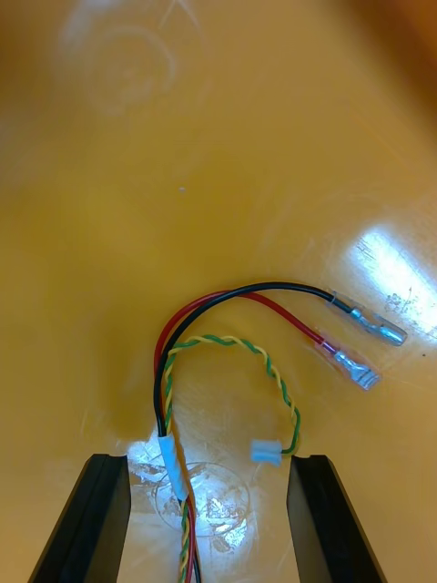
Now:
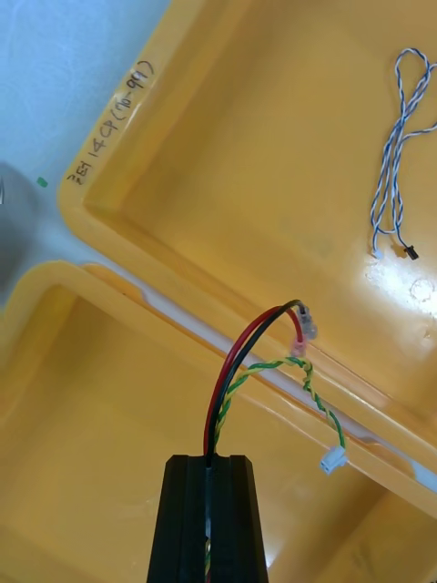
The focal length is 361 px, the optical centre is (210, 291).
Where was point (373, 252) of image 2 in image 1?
out of view
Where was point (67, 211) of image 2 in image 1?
out of view
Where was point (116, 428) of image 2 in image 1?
[112, 290]
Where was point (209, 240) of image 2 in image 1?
out of view
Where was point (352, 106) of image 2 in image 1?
out of view
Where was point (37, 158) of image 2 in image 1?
out of view
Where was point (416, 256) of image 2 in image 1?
out of view
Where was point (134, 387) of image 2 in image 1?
[190, 170]
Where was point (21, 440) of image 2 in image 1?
out of view
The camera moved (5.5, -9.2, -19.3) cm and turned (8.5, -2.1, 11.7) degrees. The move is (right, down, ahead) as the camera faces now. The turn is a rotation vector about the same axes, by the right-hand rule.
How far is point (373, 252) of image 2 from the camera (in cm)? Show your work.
Same point in image 1: out of view, so can't triangulate
Depth: about 27.3 cm
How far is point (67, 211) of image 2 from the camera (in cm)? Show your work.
Same point in image 1: out of view, so can't triangulate
Depth: about 20.4 cm
